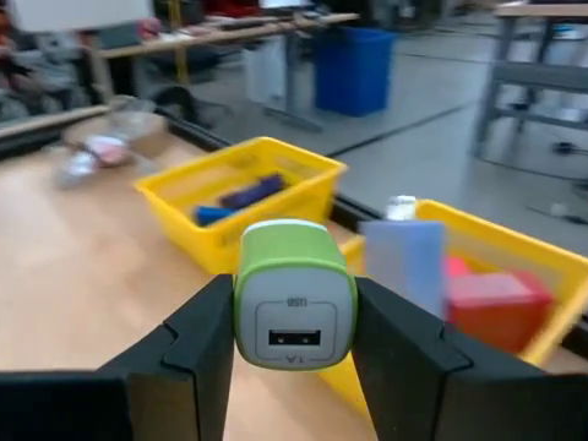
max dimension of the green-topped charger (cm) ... 4.1
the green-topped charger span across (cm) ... 2.8
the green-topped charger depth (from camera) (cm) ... 9.1
